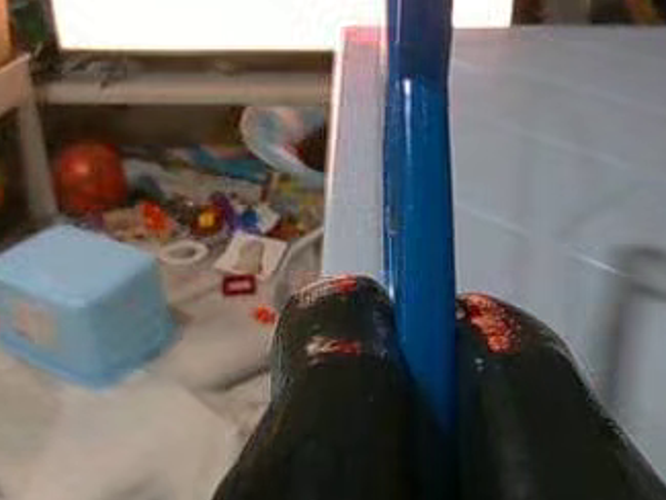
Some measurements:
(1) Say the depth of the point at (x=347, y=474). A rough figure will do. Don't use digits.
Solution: sixty-three millimetres
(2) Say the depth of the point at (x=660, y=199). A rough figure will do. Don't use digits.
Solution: four hundred eighteen millimetres
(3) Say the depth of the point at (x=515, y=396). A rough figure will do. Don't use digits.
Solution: seventy-one millimetres
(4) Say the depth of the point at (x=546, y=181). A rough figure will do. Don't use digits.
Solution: four hundred thirty-eight millimetres
